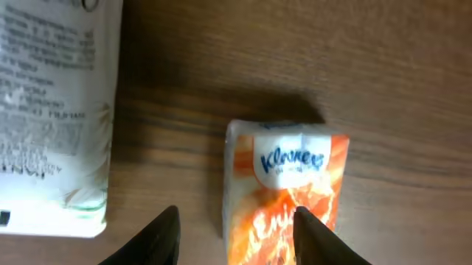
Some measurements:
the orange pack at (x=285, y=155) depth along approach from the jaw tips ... 0.014 m
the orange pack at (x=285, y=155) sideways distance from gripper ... 0.021 m right
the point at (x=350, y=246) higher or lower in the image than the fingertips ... lower
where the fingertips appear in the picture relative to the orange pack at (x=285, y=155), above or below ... below
